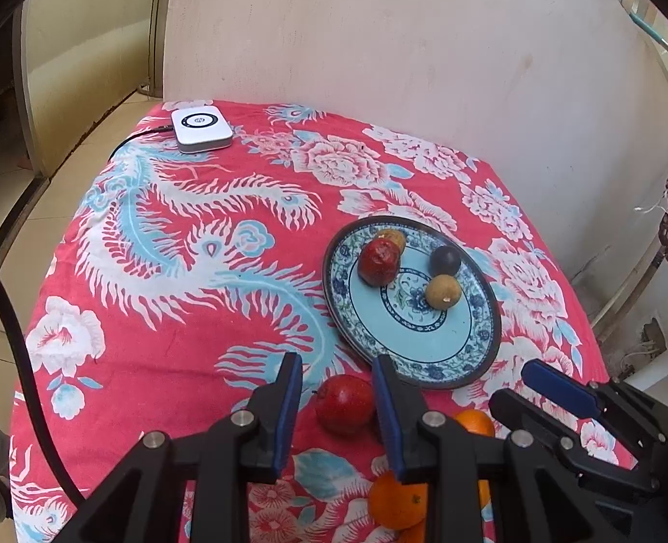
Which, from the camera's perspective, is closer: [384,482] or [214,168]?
[384,482]

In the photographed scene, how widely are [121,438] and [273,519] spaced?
0.089 meters

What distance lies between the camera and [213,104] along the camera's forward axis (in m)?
0.330

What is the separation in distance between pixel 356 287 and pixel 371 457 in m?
0.113

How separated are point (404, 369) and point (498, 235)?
0.243 m

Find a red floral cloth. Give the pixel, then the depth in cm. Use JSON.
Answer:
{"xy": [178, 270], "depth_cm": 17.9}

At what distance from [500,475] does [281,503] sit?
0.108m

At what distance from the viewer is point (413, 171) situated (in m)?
0.356

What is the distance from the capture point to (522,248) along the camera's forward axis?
12.87 inches

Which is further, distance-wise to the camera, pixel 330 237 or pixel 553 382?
pixel 330 237

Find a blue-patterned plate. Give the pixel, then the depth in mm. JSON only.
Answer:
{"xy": [444, 342], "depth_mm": 197}

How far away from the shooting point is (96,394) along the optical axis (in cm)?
11.5

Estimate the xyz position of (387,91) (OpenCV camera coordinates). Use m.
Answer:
(0.078, -0.261, 0.369)

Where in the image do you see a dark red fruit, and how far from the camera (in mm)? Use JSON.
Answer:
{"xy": [378, 262], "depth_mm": 195}

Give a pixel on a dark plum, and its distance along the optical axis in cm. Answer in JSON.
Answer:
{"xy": [446, 259], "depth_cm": 22.3}

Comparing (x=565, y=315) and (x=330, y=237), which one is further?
(x=565, y=315)

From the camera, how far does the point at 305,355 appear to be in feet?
0.554

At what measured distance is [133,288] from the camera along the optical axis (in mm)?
161

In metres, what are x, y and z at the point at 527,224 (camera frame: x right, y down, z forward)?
(0.297, -0.075, 0.381)

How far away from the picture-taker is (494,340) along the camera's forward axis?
198 millimetres

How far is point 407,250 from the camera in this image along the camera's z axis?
244 mm
